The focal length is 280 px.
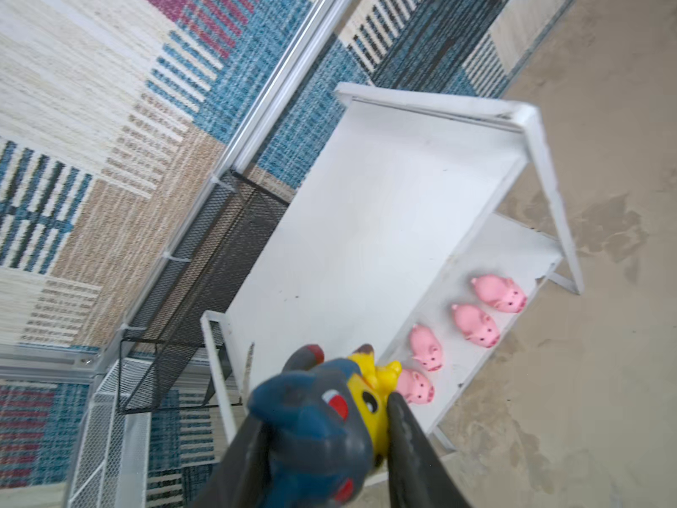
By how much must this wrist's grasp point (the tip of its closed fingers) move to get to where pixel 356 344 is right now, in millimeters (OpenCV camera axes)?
(14, 12, 108)

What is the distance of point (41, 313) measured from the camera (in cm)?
41.7

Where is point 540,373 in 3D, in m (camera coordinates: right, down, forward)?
(0.277, 0.153, 0.398)

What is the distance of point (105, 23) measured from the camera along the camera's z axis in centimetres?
28.7

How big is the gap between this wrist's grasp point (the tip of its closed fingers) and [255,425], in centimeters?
3.0

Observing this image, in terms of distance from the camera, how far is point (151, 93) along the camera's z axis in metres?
0.337

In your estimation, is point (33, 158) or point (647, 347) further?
point (647, 347)

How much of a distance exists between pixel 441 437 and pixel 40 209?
63.0cm

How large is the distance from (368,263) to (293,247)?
0.344 feet

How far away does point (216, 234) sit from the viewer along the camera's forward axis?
1.430 ft

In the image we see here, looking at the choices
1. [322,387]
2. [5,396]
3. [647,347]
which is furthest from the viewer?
[5,396]

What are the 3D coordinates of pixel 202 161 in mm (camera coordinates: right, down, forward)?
(-199, -127, 409)

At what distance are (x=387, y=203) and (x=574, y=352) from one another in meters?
0.351

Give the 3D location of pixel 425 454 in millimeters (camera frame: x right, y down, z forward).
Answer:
(20, 42, 66)

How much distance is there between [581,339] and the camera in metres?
0.380

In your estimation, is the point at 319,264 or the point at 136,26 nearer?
the point at 319,264

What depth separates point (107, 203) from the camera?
38.0cm

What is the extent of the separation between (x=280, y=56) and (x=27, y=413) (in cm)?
59.5

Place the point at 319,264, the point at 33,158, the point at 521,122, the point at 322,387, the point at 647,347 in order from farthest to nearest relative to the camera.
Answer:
the point at 647,347
the point at 33,158
the point at 319,264
the point at 521,122
the point at 322,387

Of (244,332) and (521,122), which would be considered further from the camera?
(244,332)

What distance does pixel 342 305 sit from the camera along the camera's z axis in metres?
0.225

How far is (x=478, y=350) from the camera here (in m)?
0.309

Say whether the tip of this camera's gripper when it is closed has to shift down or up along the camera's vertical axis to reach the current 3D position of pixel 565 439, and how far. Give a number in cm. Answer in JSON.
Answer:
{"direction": "down", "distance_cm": 16.7}

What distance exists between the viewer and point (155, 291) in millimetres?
441

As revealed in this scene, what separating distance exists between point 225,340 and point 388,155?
0.259m

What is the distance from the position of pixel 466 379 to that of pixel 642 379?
215 millimetres

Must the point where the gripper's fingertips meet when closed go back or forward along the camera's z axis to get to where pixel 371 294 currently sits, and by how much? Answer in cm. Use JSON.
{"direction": "forward", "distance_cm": 11.4}
